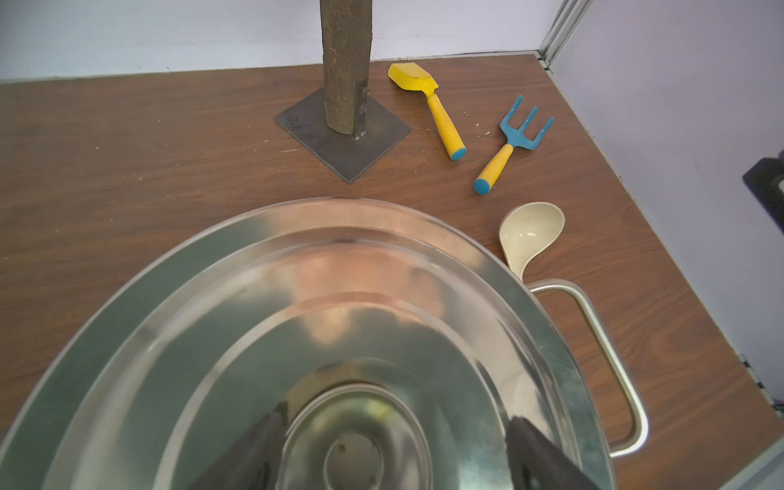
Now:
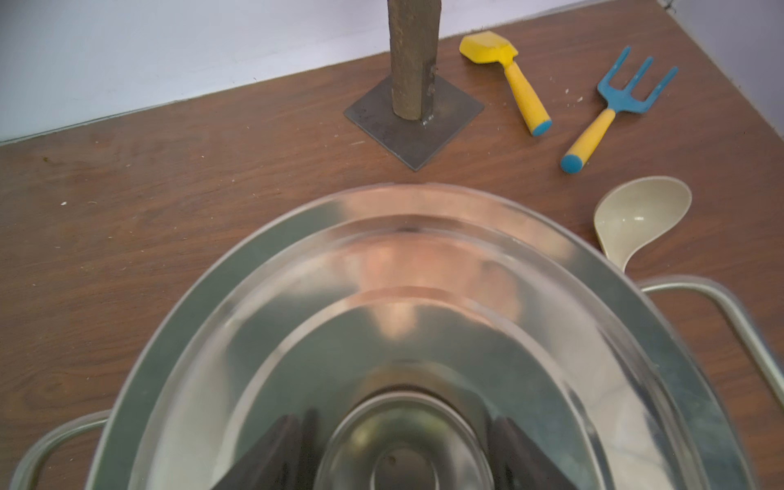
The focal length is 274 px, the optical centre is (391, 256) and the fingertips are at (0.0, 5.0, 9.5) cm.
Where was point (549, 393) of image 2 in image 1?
[467, 374]
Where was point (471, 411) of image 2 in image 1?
[407, 395]
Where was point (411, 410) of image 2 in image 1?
[358, 400]
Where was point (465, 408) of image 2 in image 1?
[403, 393]
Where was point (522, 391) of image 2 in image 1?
[447, 375]
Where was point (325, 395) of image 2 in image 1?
[275, 397]
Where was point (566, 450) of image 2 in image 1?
[480, 417]
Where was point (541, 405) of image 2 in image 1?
[462, 384]
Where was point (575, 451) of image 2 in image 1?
[487, 418]
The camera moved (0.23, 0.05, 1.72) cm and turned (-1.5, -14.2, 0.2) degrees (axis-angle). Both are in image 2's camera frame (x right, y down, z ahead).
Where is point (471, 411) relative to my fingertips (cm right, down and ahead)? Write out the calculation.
Same point in image 1: (407, 395)
Lens distortion: small, but non-square pixels can throw off triangulation
Estimated depth ≈ 10.6 cm
Right of the camera ≈ 3.1 cm
Down from the camera ≈ 5.6 cm
Offset = (right, down, depth) − fingertips = (3.1, 5.6, 10.6) − (0.0, 5.0, 9.5) = (3.1, 0.6, 1.1) cm
Would closing now pinch that exact spot? maybe
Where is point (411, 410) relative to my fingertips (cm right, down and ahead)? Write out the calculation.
Same point in image 1: (358, 400)
Lens distortion: small, but non-square pixels can throw off triangulation
Estimated depth ≈ 9.8 cm
Right of the camera ≈ 0.7 cm
Down from the camera ≈ 5.1 cm
Offset = (right, down, depth) − fingertips = (0.7, 5.1, 9.8) − (0.0, 5.0, 9.5) = (0.7, 0.1, 0.3) cm
Would closing now pinch that exact spot? yes
